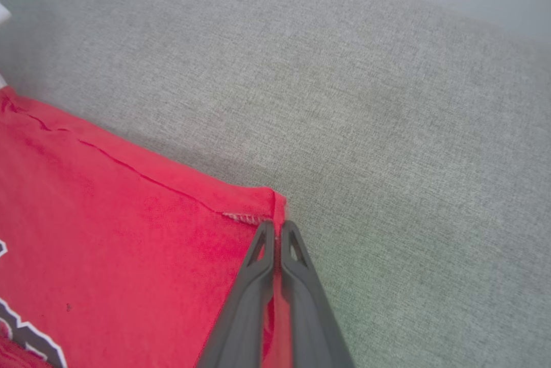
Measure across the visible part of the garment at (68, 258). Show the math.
Physical size ≈ 13.8 cm
Edges: (28, 350), (121, 138)
Size in the image = √((121 - 28)² + (350 - 138)²) = 232 px
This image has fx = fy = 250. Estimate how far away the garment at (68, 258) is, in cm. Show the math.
Depth = focal length · physical size / size in the image = 250 · 13.8 / 232 = 14.9 cm
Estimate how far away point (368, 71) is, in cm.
16.7
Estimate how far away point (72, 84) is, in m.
0.182
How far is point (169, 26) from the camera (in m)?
0.187
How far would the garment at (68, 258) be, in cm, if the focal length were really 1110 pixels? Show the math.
Depth = focal length · physical size / size in the image = 1110 · 13.8 / 232 = 66.0 cm
